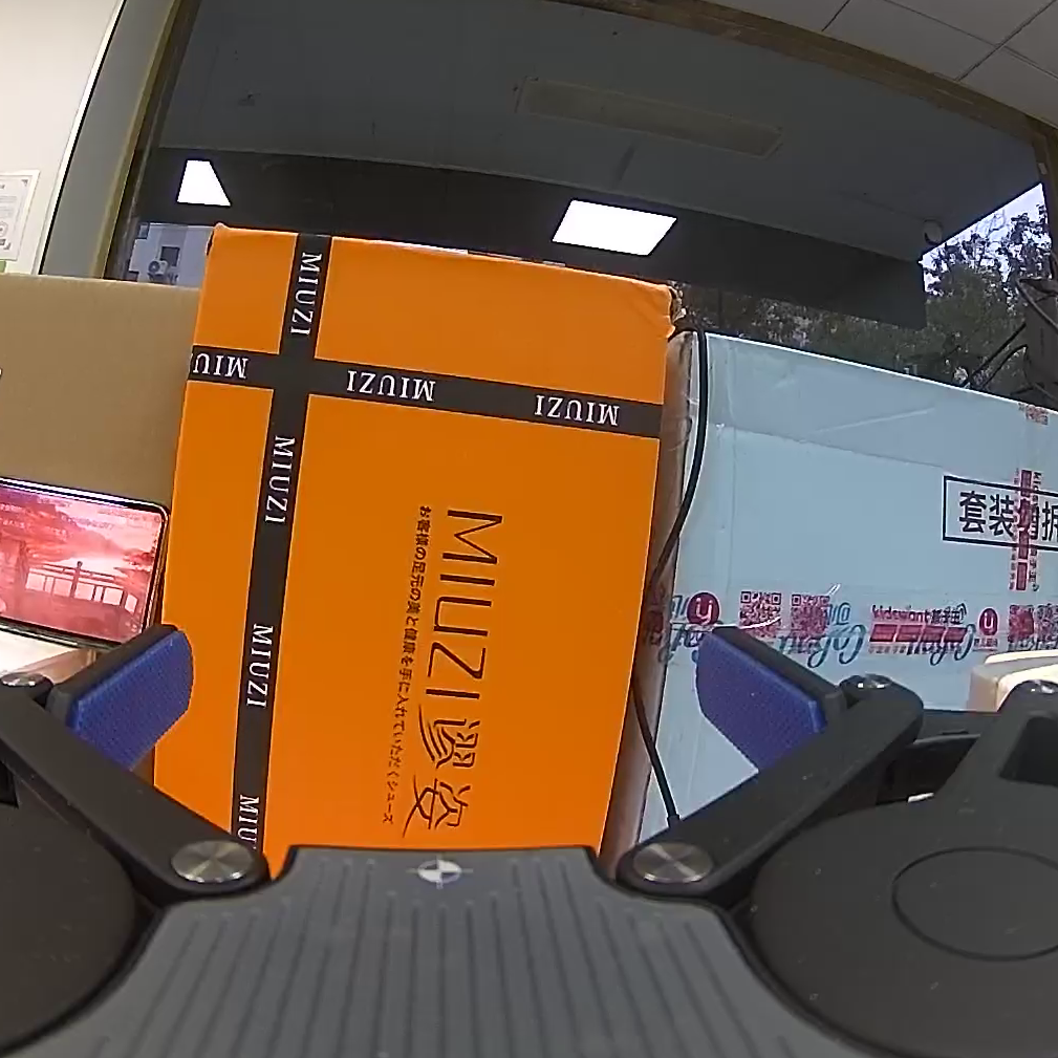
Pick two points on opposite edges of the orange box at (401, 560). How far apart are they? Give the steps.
Physical size ≈ 20.8 cm
Endpoints: (171, 537), (642, 585)
Apparent size = √((642 - 171)² + (585 - 537)²) = 473 px
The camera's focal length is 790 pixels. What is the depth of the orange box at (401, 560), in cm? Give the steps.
Depth = focal length × physical size / apparent size = 790 × 20.8 / 473 = 34.7 cm
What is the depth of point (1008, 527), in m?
0.394
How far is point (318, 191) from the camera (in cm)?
322.4
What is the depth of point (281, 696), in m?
0.324
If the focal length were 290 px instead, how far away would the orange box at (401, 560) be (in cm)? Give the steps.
Depth = focal length × physical size / apparent size = 290 × 20.8 / 473 = 12.8 cm
